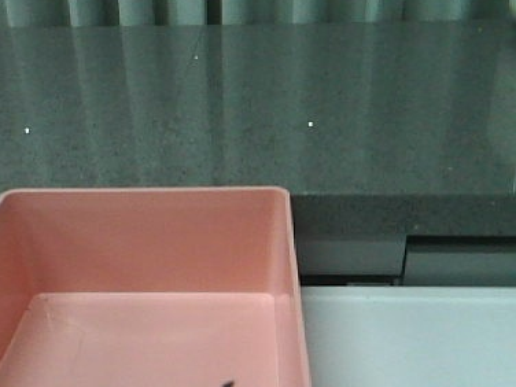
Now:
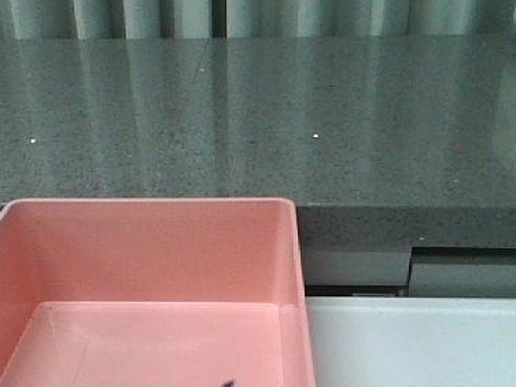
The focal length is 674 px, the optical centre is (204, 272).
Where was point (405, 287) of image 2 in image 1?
[400, 276]
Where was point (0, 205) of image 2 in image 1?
out of view
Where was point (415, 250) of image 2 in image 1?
[409, 239]
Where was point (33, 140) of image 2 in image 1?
[28, 130]
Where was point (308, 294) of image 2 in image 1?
[303, 284]
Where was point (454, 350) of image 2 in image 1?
[449, 338]
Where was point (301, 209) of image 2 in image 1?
[296, 198]
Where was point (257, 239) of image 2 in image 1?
[252, 229]
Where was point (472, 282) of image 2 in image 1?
[467, 270]
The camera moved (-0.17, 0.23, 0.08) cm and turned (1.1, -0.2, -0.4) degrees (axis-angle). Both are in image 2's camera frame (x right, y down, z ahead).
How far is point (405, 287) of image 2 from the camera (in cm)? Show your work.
In image 1: (400, 276)
Lens distortion: small
Without the rotation = (400, 276) rotated by (-1.1, 0.2, 0.4) degrees = (403, 290)
Shift in y = 290 − 287 = 3 px, too small to triangulate
Depth ≈ 61.2 cm
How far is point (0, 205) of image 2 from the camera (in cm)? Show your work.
In image 1: out of view, so can't triangulate
Depth ≈ 57.9 cm
